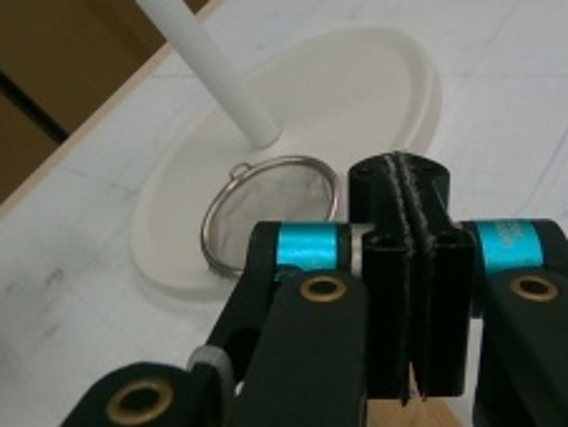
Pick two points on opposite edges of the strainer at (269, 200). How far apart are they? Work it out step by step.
Physical size: about 6.8 cm
Endpoints: (202, 240), (328, 166)
Size in the image = sqrt((328 - 202)^2 + (240 - 166)^2) = 146 px
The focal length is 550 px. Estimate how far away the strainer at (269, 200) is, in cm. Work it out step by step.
Depth = focal length * physical size / size in the image = 550 * 6.8 / 146 = 25.6 cm
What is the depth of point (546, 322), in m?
0.060
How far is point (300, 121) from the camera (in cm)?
32.5
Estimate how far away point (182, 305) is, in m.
0.281
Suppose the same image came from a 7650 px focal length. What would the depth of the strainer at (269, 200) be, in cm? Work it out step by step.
Depth = focal length * physical size / size in the image = 7650 * 6.8 / 146 = 356.3 cm
